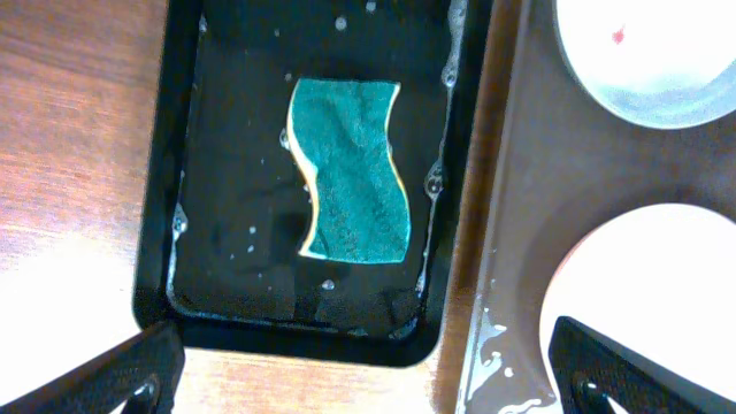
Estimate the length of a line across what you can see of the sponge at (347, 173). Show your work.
Real size: about 12.5 cm
Edge pixels: (340, 81), (355, 263)
Size in the image = sqrt((355 - 340)^2 + (263 - 81)^2) = 183 px
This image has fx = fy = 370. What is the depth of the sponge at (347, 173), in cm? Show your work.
Distance = focal length * real size / size in the image = 370 * 12.5 / 183 = 25.3 cm
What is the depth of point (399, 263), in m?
0.267
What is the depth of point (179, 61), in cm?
23.7
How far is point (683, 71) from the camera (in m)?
0.284
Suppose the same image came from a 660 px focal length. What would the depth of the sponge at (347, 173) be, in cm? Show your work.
Distance = focal length * real size / size in the image = 660 * 12.5 / 183 = 45.1 cm
